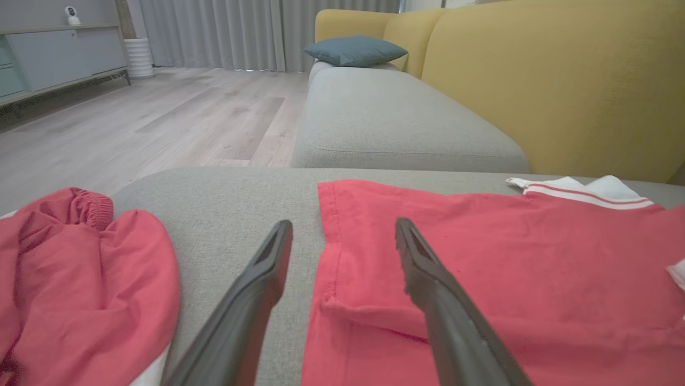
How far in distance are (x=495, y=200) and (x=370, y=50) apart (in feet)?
4.94

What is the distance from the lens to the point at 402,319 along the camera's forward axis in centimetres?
16.8

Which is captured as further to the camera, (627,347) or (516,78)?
(516,78)

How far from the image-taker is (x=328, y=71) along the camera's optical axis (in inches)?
50.23

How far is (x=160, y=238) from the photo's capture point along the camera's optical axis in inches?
8.92

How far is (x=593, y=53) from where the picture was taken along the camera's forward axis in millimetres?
501

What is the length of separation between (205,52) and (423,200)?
3961 mm

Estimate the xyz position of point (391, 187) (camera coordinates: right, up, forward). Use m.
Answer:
(0.057, 0.020, 0.303)

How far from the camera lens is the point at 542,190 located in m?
0.32

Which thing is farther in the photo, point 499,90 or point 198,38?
point 198,38

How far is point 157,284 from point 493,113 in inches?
36.71

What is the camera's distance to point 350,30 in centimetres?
242.8

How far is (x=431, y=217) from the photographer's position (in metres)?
0.28

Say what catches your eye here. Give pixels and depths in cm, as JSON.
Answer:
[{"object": "garment", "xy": [481, 279], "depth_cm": 22.0}, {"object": "red cloth", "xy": [75, 289], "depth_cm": 17.5}, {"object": "blue cushion", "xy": [355, 50], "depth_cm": 149.1}]

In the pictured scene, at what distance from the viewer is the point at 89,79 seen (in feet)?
6.35

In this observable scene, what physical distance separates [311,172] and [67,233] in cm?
27.5

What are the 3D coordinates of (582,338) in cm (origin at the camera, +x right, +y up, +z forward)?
(16.3, -9.1, 16.9)

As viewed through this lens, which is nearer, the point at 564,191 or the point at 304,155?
the point at 564,191
